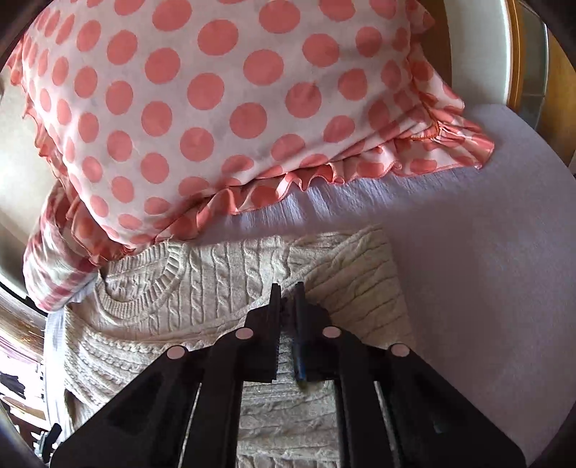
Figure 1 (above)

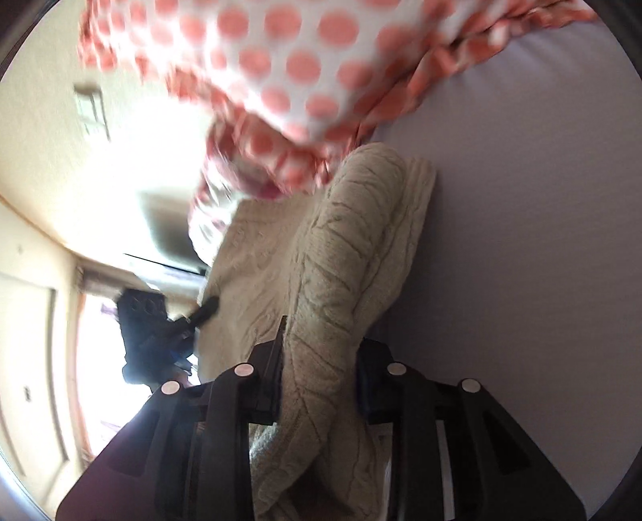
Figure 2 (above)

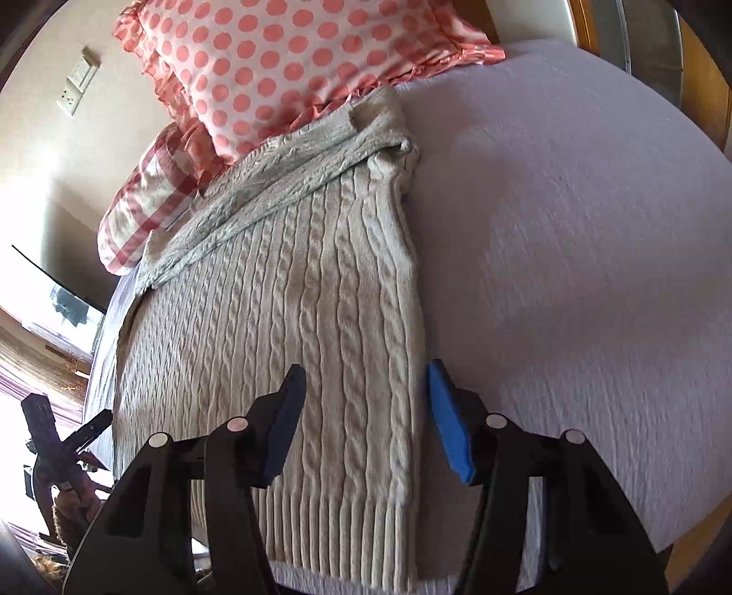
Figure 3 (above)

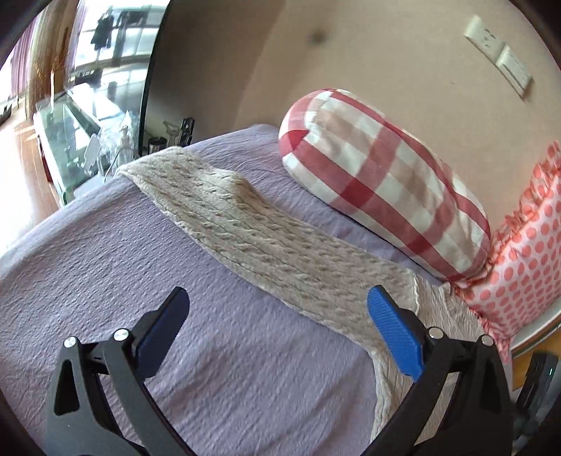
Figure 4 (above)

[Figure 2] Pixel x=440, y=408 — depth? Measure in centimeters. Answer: 6.4
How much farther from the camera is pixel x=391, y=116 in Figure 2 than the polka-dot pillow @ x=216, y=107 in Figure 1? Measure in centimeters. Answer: 3.2
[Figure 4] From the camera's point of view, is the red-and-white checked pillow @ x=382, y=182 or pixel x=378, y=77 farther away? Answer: pixel x=378, y=77
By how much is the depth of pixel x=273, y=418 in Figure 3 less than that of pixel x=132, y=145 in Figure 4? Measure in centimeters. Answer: 35.6
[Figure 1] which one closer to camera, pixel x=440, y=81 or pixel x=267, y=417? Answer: pixel x=267, y=417
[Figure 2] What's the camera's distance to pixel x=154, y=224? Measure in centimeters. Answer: 88.0
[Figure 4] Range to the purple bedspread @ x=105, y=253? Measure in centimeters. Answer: 14.1
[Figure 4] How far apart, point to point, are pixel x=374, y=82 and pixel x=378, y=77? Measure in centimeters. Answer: 1.4
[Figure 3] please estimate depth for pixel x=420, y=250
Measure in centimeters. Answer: 15.6
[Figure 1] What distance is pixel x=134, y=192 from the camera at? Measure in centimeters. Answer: 17.1
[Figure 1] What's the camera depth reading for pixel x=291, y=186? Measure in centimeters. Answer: 21.6
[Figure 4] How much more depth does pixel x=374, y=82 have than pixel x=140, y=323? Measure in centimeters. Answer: 25.2
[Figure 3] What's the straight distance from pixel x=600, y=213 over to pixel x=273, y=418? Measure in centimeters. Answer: 18.3
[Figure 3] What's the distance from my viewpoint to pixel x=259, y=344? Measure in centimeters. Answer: 17.3
